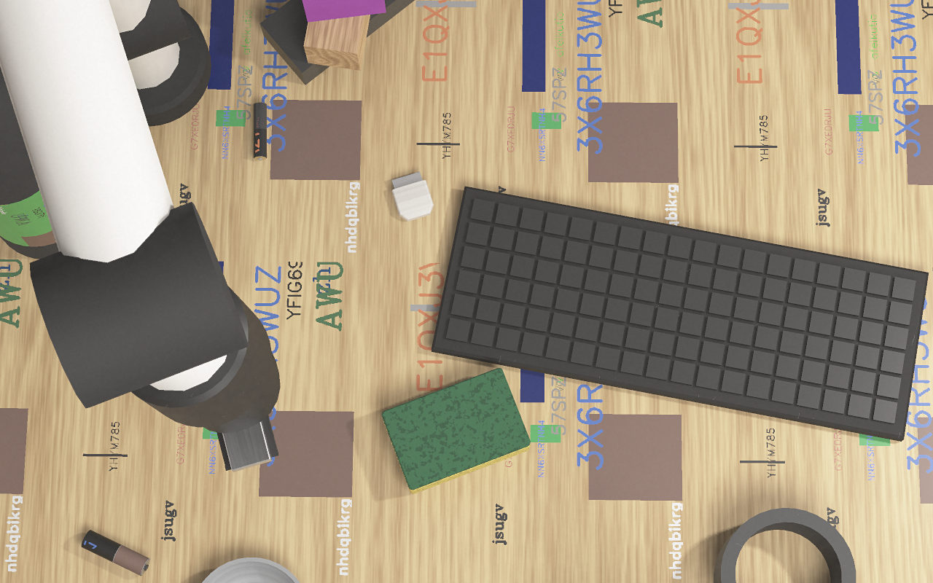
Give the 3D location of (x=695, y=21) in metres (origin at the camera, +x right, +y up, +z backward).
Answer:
(0.180, 0.212, -1.589)

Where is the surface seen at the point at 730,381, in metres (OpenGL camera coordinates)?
(0.197, -0.067, -1.506)

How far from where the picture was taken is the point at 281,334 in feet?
5.038

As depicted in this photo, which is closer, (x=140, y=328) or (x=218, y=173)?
(x=140, y=328)

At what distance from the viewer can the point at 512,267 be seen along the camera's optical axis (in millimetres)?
1528

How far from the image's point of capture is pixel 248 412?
1.094 m

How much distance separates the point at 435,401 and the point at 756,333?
0.247 m

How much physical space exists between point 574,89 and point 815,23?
0.197 metres

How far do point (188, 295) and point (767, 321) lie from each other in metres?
0.702

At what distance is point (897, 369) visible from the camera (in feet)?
4.942

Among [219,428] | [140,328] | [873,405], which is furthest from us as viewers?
[873,405]

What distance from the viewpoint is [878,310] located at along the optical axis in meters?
1.517

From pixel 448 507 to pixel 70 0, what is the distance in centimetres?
67.9

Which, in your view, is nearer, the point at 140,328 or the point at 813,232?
the point at 140,328

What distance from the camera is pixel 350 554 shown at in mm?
1497

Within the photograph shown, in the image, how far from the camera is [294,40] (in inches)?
61.37

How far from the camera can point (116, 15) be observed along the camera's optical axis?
1.398 meters
